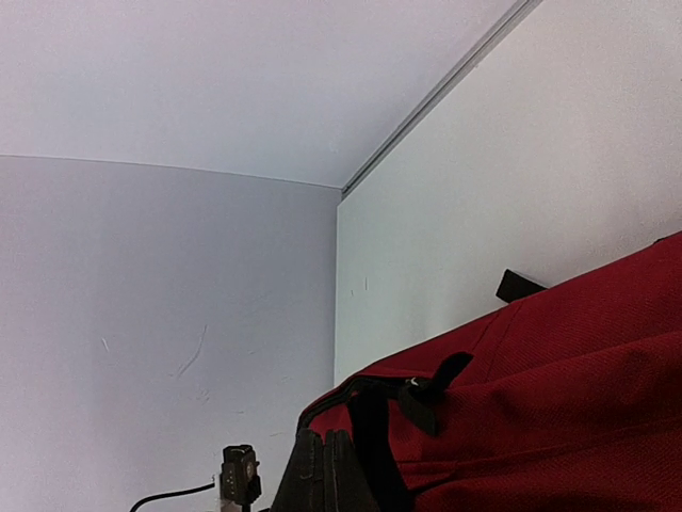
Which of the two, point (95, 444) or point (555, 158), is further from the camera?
point (95, 444)

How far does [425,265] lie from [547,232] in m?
0.184

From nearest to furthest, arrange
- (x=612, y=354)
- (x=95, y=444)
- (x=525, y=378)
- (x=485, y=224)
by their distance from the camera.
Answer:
(x=612, y=354), (x=525, y=378), (x=485, y=224), (x=95, y=444)

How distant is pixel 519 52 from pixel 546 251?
191 millimetres

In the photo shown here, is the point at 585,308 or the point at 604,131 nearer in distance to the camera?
the point at 585,308

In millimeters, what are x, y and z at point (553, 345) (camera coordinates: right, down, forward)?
(87, 35, 125)

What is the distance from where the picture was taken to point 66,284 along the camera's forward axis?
593mm

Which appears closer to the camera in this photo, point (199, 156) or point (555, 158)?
point (555, 158)

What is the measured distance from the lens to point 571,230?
230mm

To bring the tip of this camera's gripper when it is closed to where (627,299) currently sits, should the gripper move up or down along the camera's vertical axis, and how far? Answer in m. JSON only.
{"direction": "up", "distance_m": 0.035}

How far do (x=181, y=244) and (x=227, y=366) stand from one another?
255 millimetres

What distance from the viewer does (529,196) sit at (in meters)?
0.275

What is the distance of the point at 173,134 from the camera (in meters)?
0.596

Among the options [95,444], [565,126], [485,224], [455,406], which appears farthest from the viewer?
[95,444]

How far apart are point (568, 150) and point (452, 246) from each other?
0.170 metres

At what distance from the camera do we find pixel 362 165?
0.703 m

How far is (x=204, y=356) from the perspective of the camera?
0.654 m

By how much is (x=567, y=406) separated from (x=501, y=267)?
0.732ft

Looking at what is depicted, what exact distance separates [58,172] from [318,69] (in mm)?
609

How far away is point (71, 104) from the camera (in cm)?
47.2

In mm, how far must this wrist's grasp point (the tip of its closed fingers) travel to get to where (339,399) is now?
111

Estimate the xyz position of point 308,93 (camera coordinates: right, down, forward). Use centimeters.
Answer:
(-3.6, -23.6, 49.5)

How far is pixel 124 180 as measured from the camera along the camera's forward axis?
676 mm

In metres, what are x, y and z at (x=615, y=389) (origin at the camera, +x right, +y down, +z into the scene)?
(0.085, 0.040, 0.083)

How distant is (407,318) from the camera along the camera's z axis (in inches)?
17.91

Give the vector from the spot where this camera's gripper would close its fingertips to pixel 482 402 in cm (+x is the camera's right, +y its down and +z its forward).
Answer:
(5.5, 0.4, 3.1)

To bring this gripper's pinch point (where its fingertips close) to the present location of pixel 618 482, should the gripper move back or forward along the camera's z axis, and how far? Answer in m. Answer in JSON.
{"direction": "back", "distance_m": 0.024}
